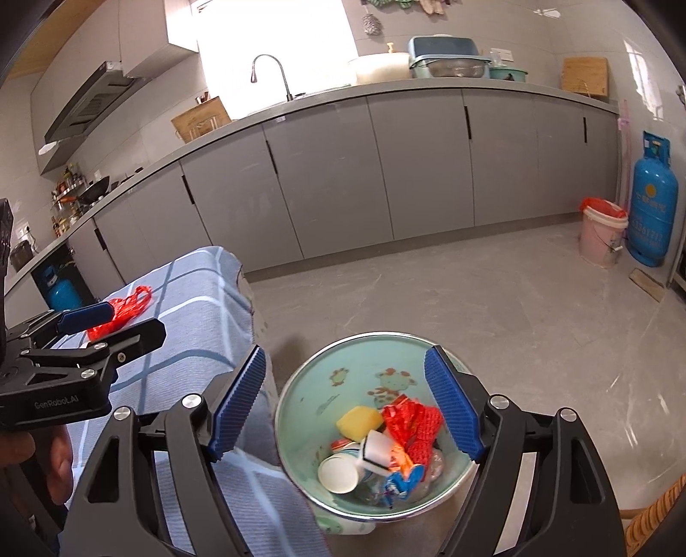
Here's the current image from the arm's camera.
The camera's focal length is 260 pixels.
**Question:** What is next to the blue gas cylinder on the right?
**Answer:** A pink bucket

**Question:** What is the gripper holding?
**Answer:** The gripper is not holding anything.

**Question:** camera distance: the yellow sponge seen at (358, 420) less than the paper cup seen at (338, 473)?
**Answer:** no

**Question:** am i right that pixel (402, 224) is further from camera than pixel (178, 387)
**Answer:** yes

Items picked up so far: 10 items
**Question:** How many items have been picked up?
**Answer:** 10 items

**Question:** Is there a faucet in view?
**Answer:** Yes, there is.

**Question:** If I'm looking through this camera, how far away is pixel (383, 277)? No need to be exact. Say it as you would aloud.
**Answer:** one hundred twelve centimetres

